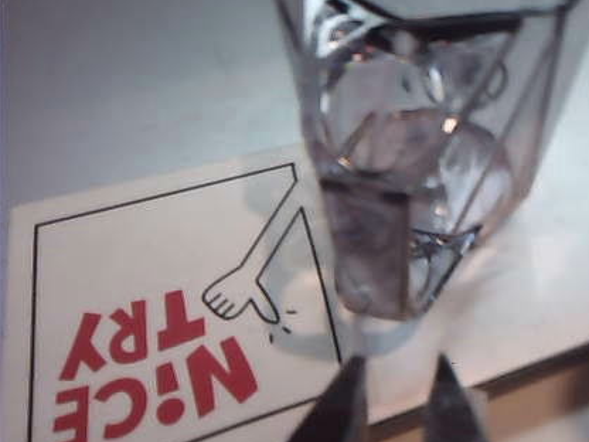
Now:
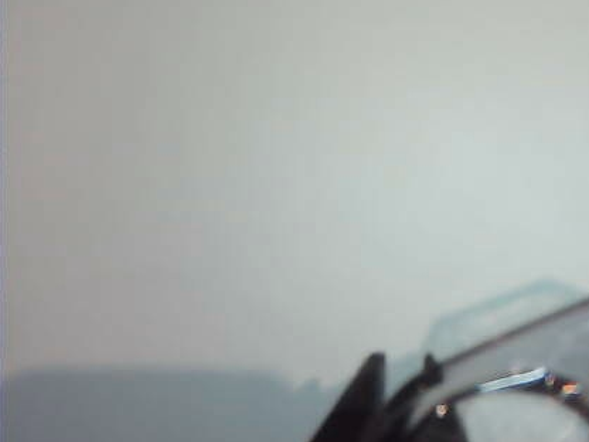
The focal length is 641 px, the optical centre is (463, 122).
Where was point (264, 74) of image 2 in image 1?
out of view
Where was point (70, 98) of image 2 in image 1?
out of view
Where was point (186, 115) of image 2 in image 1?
out of view
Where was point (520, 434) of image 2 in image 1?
out of view
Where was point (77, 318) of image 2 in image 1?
out of view
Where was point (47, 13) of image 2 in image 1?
out of view
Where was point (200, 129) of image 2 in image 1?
out of view
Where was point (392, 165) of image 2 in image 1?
out of view
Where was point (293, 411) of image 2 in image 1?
out of view
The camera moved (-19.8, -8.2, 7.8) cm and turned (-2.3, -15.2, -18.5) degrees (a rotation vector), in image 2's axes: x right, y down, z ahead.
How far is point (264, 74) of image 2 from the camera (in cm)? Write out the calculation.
Match in image 1: out of view, so can't triangulate
Depth ≈ 21.2 cm
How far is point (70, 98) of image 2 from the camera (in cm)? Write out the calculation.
Match in image 1: out of view, so can't triangulate
Depth ≈ 20.0 cm
